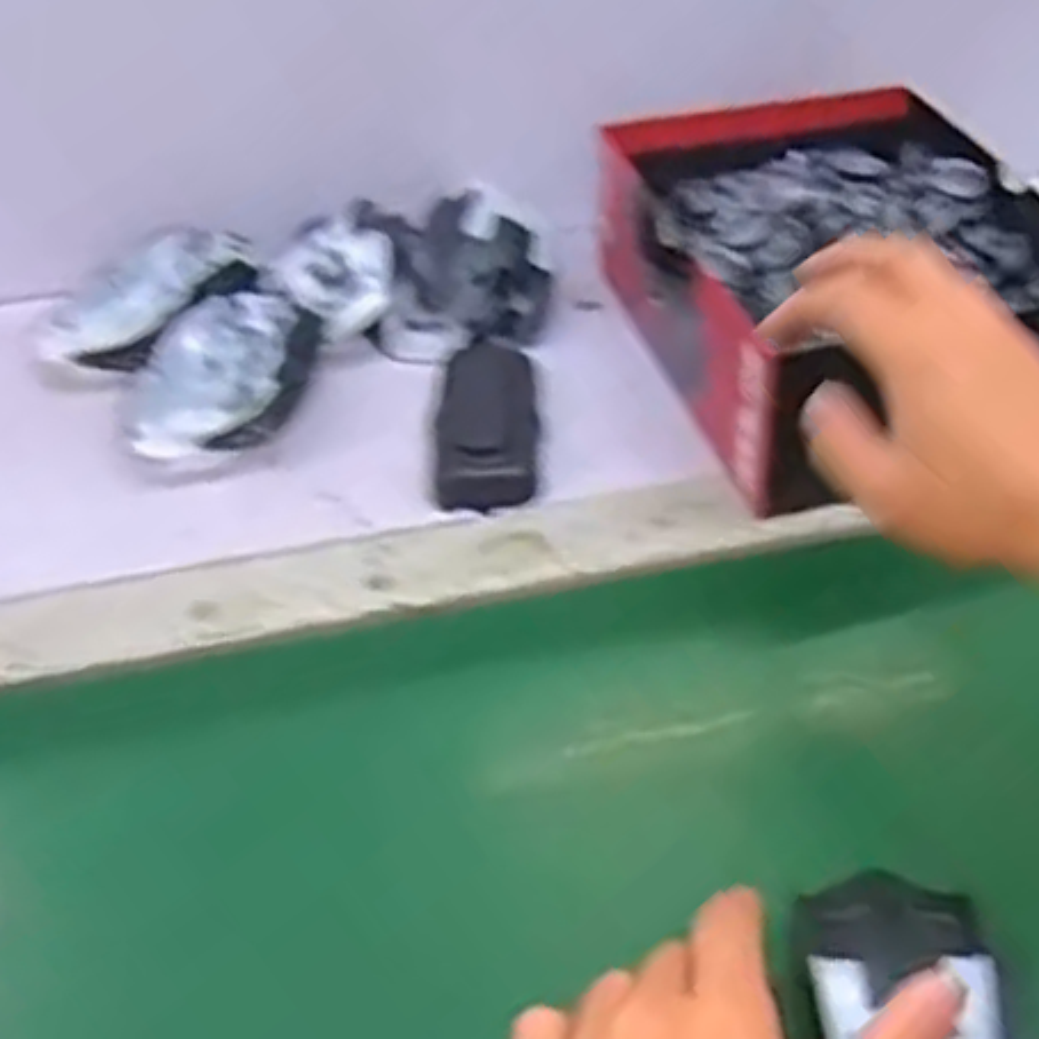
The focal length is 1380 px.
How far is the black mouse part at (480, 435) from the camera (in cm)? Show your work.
Edge pixels: (485, 338), (485, 512)
True size ≈ 8.2 cm
Size in the image = 512 − 338 = 174 px
Depth = focal length × true size ÷ size in the image = 1380 × 8.2 ÷ 174 = 65.0 cm
